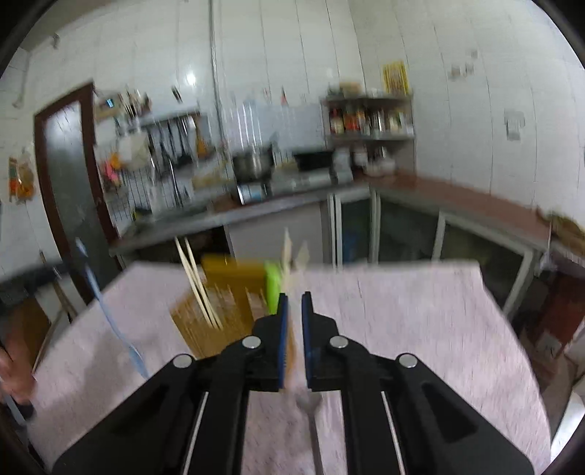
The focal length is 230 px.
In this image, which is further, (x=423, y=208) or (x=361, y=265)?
(x=361, y=265)

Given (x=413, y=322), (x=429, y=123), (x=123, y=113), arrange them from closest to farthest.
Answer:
(x=413, y=322) < (x=123, y=113) < (x=429, y=123)

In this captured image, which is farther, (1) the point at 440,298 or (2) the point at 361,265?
(2) the point at 361,265

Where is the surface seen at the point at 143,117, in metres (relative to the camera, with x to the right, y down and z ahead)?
(-0.976, -0.798, 1.059)

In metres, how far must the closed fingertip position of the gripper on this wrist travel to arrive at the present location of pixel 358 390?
0.076

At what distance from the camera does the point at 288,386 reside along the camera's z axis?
0.284m

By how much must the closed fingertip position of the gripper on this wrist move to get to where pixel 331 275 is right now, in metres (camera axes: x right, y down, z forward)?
(0.089, 0.047, 0.400)

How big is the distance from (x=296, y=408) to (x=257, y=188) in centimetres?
103.1

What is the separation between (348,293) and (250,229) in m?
0.801

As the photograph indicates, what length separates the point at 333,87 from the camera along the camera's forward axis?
159.6 cm

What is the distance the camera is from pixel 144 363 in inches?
12.12

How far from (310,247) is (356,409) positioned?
1350mm

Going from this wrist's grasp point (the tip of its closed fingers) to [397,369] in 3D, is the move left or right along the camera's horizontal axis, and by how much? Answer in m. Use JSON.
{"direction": "right", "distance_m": 0.037}

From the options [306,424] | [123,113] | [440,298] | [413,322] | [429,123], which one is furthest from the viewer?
[429,123]

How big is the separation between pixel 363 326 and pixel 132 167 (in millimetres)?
1483

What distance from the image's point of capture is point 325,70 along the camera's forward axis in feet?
4.933

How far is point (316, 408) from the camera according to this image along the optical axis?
245 millimetres

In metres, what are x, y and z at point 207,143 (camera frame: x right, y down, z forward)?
(-0.577, -0.654, 1.333)

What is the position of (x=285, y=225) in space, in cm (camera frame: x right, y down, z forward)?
(-4.1, -8.3, 126.2)

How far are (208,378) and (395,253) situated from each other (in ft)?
4.881

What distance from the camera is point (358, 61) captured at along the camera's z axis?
1.569 m

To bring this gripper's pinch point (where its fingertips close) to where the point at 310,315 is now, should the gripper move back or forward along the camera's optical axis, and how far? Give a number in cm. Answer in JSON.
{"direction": "back", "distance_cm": 2.4}

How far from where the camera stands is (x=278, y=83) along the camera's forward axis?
1.410 meters

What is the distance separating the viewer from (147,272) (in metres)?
0.614

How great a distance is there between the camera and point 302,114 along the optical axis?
1.588 meters

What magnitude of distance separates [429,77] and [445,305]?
1652 mm

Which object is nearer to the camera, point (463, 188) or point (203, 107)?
point (463, 188)
